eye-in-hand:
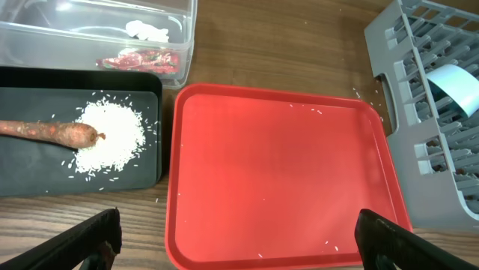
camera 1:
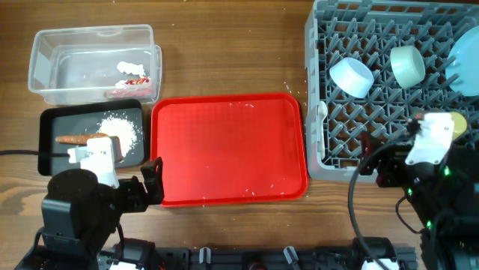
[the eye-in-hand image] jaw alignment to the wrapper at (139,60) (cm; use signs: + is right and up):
-15.5, 1.3
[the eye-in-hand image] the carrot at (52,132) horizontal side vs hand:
left
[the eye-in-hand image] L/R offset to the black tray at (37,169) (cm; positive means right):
-28.1
